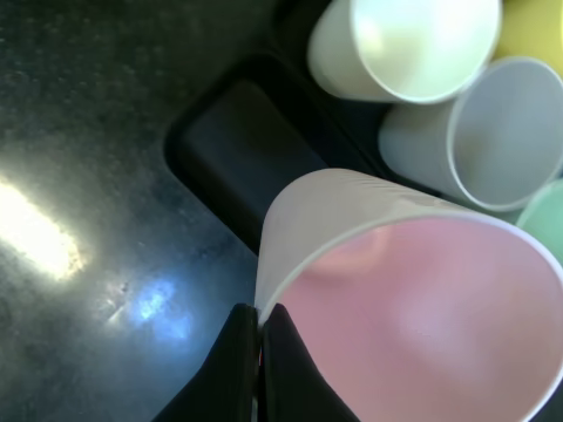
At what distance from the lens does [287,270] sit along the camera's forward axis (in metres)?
0.088

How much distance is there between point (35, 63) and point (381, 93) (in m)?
0.194

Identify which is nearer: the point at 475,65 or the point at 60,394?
the point at 475,65

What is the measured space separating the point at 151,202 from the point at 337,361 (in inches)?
6.14

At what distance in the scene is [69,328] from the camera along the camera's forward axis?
0.753 ft

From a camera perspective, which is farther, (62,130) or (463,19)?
(62,130)

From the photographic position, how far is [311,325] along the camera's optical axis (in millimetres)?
144

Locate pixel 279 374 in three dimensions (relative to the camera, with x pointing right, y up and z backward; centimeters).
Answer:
(0.0, -2.8, -6.6)

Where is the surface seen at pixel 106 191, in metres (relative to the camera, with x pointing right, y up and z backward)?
(-0.110, 0.012, -0.227)

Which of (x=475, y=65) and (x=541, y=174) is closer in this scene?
(x=475, y=65)

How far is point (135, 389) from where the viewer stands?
9.79 inches

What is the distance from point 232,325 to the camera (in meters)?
0.082

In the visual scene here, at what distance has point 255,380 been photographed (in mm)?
68

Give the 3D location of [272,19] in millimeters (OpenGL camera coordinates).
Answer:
(-6, 125, -248)

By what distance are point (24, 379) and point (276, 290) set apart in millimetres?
230

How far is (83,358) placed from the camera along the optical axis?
9.23 inches

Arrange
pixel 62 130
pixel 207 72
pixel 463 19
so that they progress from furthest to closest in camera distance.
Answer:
pixel 207 72 → pixel 62 130 → pixel 463 19

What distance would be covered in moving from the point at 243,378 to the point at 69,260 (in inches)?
8.02

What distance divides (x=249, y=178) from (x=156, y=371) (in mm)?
147

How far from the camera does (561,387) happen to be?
14.76 inches

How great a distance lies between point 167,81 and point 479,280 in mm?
200

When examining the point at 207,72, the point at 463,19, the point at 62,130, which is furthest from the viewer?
the point at 207,72

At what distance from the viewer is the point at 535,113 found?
21.4 cm
